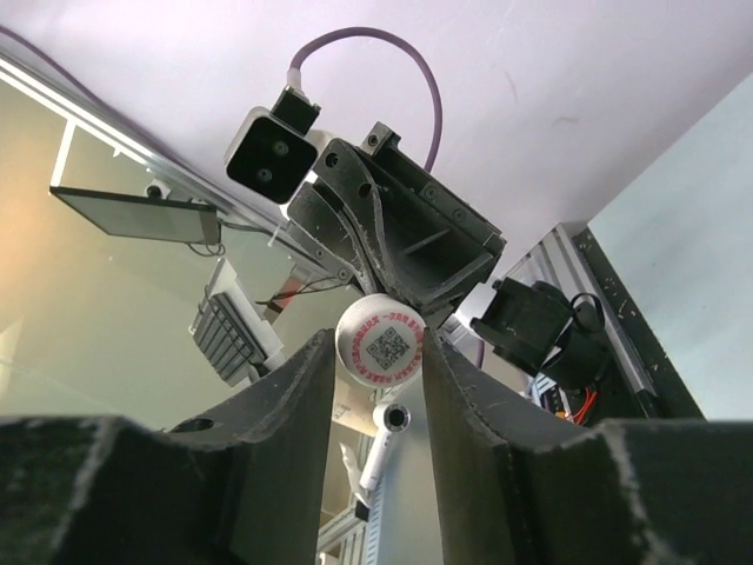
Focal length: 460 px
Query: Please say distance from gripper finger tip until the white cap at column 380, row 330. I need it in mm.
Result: 5mm
